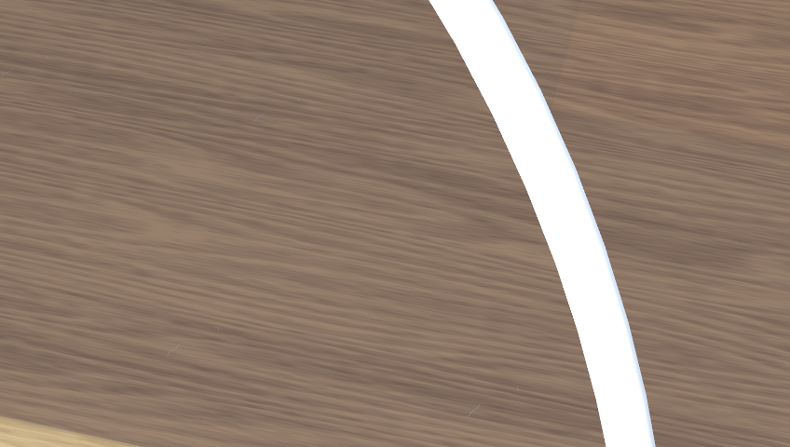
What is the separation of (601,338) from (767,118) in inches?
60.49

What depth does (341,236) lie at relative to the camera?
1598mm

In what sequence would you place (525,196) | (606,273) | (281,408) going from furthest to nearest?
(525,196), (281,408), (606,273)

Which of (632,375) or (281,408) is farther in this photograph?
(281,408)

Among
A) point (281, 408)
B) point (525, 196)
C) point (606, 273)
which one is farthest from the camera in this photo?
point (525, 196)

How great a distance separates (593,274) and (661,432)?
1.262m

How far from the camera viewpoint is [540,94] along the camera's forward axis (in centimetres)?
22.4

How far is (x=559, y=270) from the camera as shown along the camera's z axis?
23.3 cm

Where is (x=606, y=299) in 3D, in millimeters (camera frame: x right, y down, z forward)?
(39, 14, 233)

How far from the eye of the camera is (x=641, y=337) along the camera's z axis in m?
1.512

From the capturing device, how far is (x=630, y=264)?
157.0cm

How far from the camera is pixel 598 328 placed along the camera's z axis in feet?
0.772

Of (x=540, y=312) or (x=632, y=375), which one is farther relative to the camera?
(x=540, y=312)

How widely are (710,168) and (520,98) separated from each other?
148.1 centimetres

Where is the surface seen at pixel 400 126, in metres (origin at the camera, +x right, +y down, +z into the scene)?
(0.007, -0.129, 1.695)

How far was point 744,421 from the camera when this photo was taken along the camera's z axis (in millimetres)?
1450

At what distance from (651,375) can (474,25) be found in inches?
51.62

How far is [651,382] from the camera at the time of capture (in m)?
1.479

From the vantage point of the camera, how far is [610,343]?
23.7cm

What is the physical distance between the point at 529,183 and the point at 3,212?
58.74 inches

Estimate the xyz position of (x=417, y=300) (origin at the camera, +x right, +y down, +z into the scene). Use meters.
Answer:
(0.028, 0.093, 1.544)

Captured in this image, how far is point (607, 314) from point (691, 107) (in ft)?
5.004
